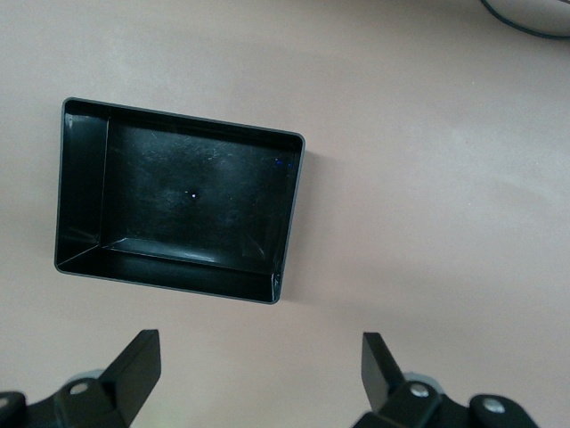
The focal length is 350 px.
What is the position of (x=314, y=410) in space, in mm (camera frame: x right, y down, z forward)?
(50, 356, 625)

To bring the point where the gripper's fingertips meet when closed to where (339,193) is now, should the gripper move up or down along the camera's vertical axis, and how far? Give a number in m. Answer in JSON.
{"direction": "up", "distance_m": 0.096}

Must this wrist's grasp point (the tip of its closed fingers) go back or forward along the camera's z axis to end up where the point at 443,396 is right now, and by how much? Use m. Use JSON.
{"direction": "back", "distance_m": 0.057}

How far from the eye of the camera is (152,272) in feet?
1.72

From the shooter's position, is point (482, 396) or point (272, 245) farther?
point (272, 245)

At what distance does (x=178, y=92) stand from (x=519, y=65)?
1.772ft

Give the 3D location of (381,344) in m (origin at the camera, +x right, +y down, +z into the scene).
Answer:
(0.037, 0.051, 0.135)

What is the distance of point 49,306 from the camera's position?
592 millimetres

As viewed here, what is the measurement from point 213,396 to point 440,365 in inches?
16.27

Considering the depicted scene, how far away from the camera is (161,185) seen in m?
0.56

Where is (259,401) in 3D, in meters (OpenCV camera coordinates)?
(-0.050, 0.338, 0.622)

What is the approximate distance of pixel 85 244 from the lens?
0.54 metres

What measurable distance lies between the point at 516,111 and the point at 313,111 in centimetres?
32.6

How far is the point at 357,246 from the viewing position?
58.1cm

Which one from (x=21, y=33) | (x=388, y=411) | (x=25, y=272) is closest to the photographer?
(x=388, y=411)

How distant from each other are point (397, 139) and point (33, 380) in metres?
0.76

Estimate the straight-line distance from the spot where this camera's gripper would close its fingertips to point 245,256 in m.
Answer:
0.42

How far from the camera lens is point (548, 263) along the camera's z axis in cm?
58.8

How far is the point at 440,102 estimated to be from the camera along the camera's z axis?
1.792ft

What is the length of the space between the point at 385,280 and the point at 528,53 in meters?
0.43

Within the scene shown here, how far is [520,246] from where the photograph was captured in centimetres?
58.3

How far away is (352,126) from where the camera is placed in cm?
55.1

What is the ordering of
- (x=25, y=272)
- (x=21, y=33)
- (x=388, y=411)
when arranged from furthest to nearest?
(x=25, y=272)
(x=21, y=33)
(x=388, y=411)

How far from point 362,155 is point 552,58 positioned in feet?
1.09

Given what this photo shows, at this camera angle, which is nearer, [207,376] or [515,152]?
[515,152]

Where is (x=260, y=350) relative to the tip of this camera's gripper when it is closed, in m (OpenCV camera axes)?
(-0.036, 0.179, 0.444)
